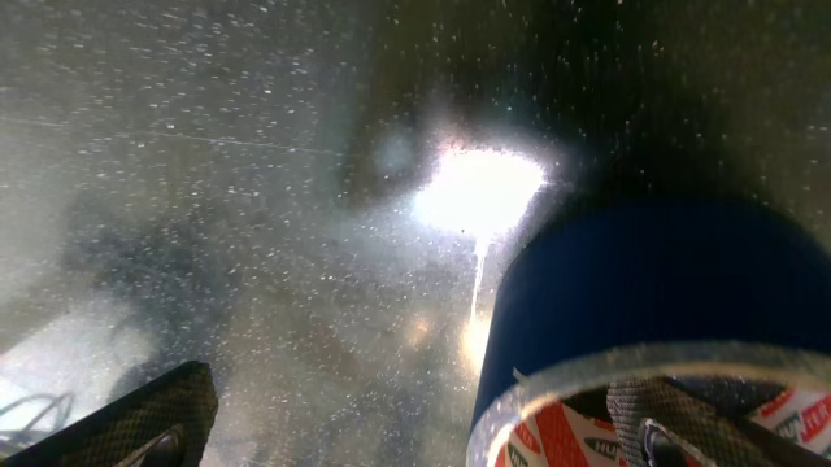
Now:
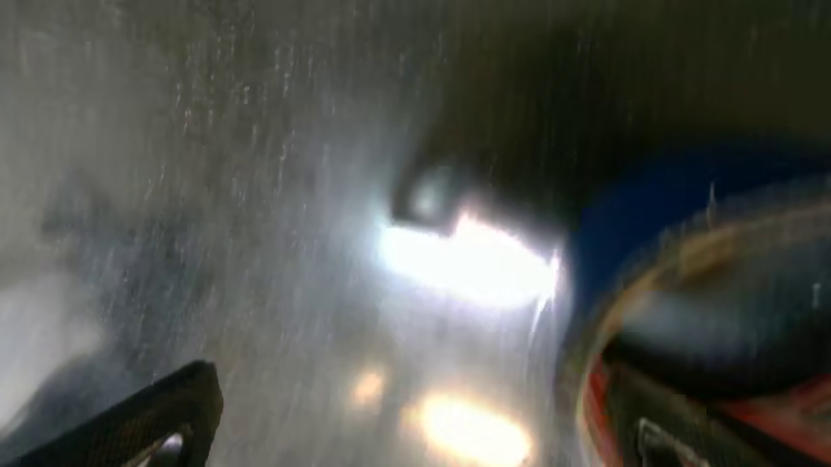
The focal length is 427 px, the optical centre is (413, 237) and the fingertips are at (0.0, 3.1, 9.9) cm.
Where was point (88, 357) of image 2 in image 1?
[140, 368]
